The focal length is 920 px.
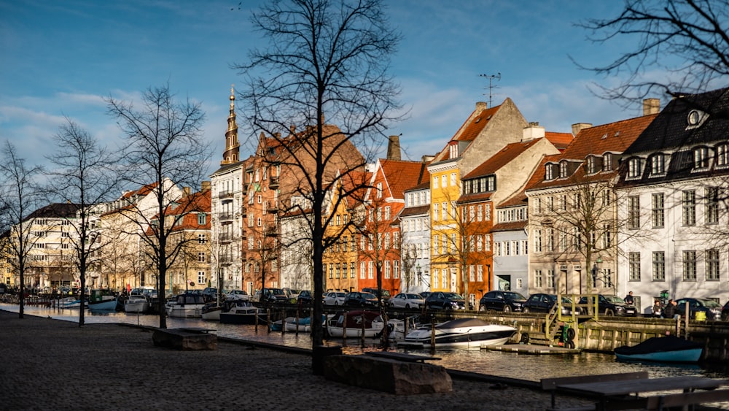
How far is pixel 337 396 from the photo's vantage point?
762 inches

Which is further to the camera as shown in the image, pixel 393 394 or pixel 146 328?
pixel 146 328

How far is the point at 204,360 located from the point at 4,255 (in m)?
33.0

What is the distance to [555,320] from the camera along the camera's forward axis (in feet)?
168

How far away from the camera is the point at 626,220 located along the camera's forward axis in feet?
209

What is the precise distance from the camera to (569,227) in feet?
234

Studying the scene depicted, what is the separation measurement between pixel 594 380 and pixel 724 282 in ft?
150

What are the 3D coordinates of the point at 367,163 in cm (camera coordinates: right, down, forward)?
(9, -114, 2511)

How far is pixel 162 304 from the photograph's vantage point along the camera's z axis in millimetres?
40562

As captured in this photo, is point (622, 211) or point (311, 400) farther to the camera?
point (622, 211)

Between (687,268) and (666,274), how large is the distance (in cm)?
174

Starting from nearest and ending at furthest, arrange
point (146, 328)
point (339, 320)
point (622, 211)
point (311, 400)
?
point (311, 400) < point (146, 328) < point (339, 320) < point (622, 211)

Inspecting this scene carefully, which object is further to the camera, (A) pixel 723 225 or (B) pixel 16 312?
(B) pixel 16 312

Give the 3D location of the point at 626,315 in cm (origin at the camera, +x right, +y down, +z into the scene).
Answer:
(1600, 668, 5606)

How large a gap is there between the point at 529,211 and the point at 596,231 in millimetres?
10145

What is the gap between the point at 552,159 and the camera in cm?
7812

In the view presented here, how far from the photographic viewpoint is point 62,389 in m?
20.3

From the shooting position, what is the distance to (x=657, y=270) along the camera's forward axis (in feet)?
208

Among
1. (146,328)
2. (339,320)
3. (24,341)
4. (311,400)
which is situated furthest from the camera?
(339,320)

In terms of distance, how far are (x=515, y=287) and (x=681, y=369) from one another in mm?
40813

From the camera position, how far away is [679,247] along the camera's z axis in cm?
6166

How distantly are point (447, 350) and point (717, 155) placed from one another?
33579mm

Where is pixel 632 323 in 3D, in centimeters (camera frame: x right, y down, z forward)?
(1341, 591, 4594)
